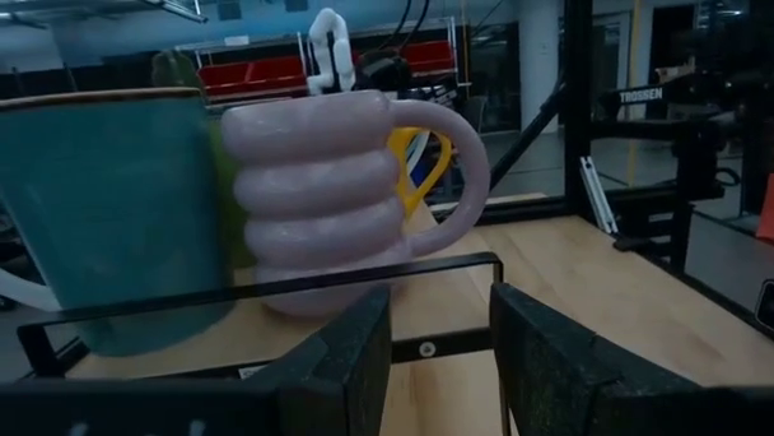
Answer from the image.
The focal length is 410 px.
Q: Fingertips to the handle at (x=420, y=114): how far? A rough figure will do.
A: Around 14 cm
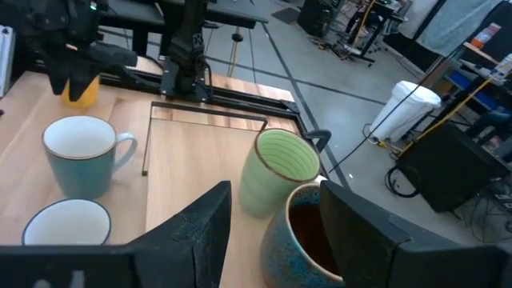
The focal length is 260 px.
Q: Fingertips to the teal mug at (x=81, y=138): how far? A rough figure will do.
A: Around 39 cm
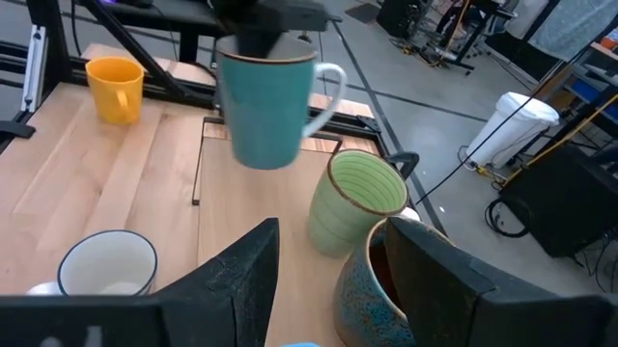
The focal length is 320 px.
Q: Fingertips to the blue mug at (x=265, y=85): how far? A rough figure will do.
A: Around 19 cm
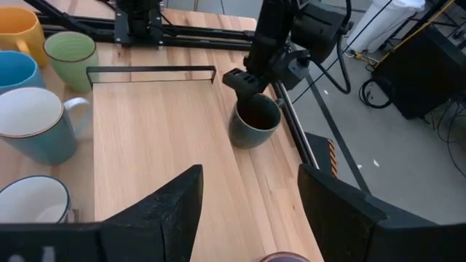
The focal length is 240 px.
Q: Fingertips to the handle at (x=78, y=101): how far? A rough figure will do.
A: Around 41 cm
